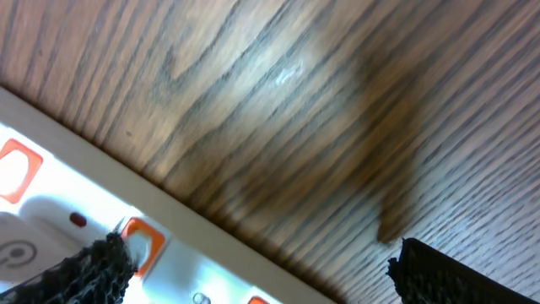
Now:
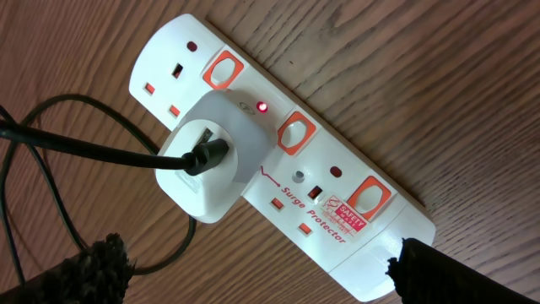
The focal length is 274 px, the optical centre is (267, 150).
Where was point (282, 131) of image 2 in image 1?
hidden
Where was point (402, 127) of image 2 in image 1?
[296, 210]
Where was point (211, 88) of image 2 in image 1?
out of view
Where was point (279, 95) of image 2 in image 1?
[105, 196]
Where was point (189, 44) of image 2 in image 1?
out of view
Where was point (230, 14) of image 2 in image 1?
[29, 72]
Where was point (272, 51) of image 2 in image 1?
[99, 119]
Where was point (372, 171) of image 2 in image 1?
[255, 287]
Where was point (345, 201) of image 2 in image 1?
out of view
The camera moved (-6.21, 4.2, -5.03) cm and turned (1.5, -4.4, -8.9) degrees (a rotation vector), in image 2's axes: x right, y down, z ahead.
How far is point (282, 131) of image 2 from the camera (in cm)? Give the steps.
Same point in image 1: hidden, so can't triangulate
Depth by eye ~ 15.4 cm
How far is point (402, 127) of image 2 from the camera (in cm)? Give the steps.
Same point in image 1: (296, 210)
Lens distortion: small
Without the rotation = (296, 210) rotated by (-1.5, 4.4, 8.9) degrees = (307, 224)
Parallax in y = 224 - 127 = 97 px
Pixels from centre = 224 - 150 = 74 px
Depth = (focal length * move down - pixels from centre * move ahead) / parallax = (274 * 4.2 - 74 * (-5.03)) / 97 = (1150.8 - (-372.22)) / 97 = 1523.02 / 97 = 15.7 cm
